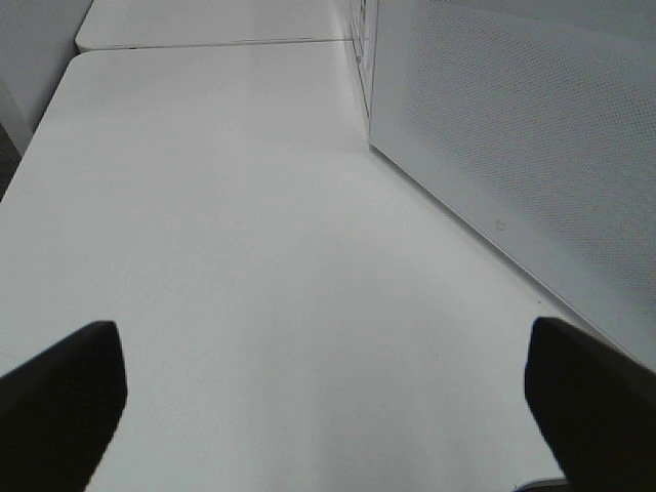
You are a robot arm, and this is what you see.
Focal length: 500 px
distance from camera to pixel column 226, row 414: 35.8 centimetres
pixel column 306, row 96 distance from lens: 60.5 centimetres
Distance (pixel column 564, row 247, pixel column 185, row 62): 50.9 centimetres
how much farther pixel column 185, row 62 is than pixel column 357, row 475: 33.1 centimetres
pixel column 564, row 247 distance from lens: 38.6 centimetres
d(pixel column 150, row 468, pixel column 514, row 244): 32.6 centimetres
